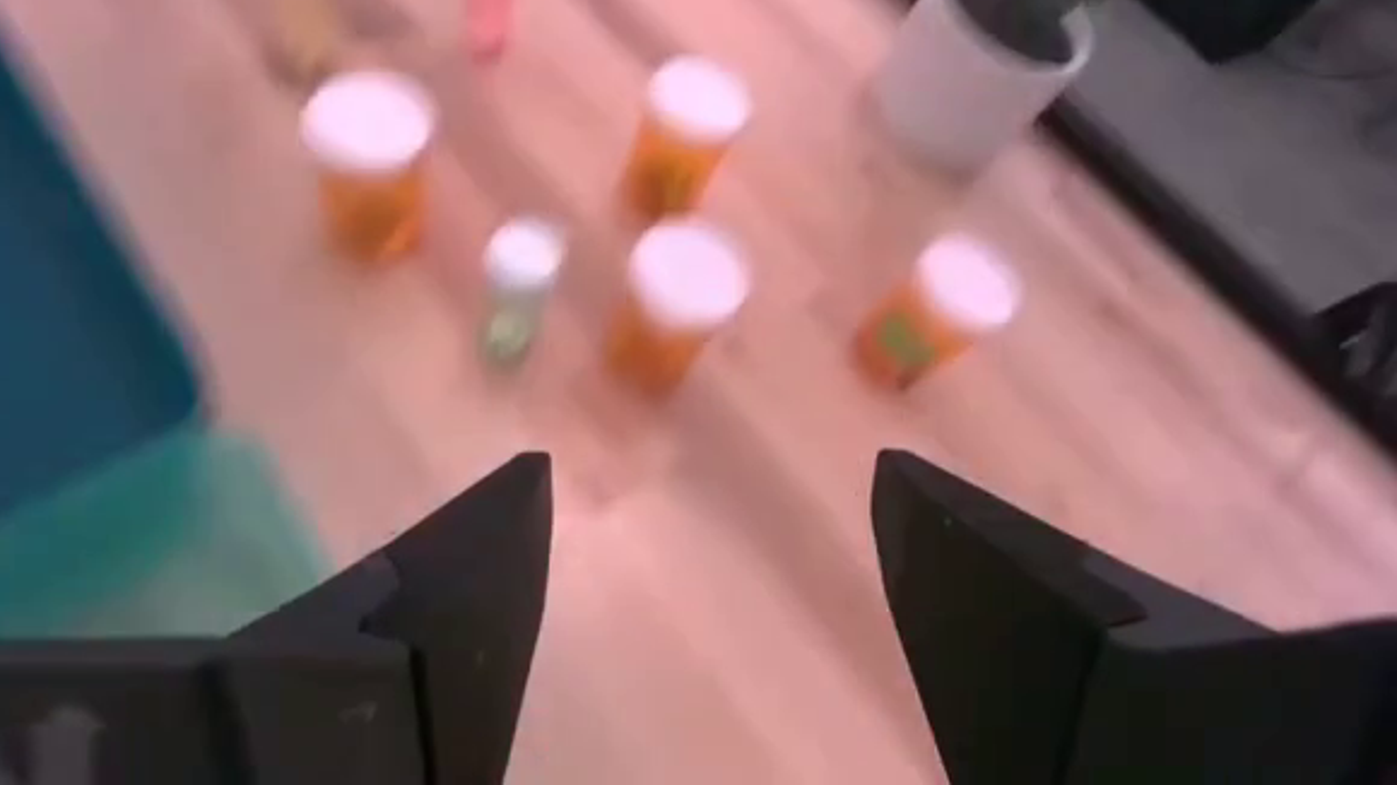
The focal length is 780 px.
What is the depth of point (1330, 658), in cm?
4.4
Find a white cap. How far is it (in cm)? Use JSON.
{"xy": [367, 119], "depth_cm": 28.4}
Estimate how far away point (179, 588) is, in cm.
25.4
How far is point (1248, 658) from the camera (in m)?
0.048
